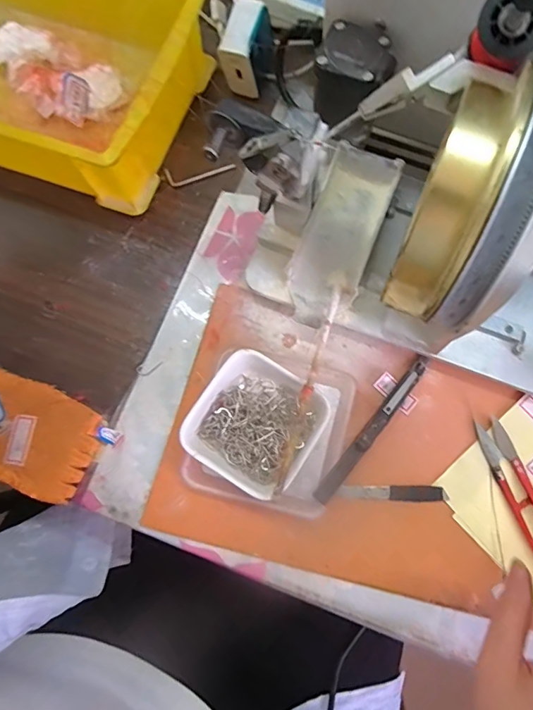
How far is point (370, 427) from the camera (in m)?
0.325
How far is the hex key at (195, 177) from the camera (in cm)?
39.1
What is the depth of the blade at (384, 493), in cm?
32.4
